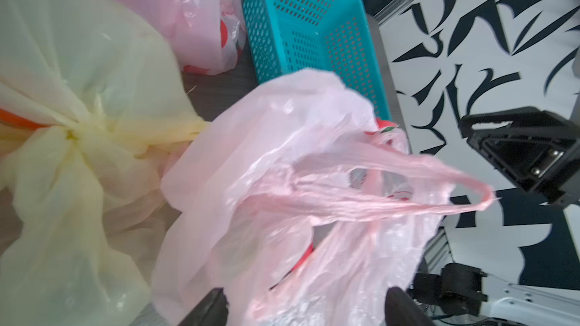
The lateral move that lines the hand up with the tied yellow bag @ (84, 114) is 0.125 meters left.
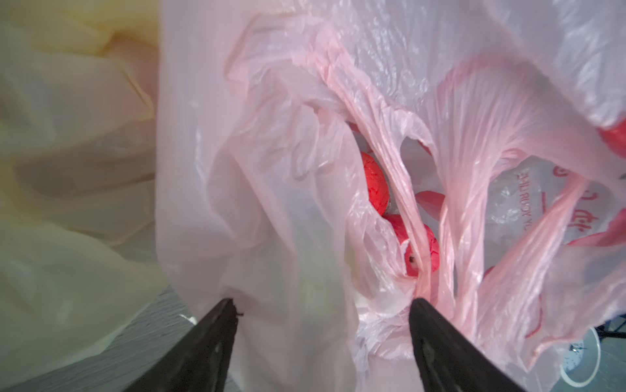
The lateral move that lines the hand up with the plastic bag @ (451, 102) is 0.067 meters right.
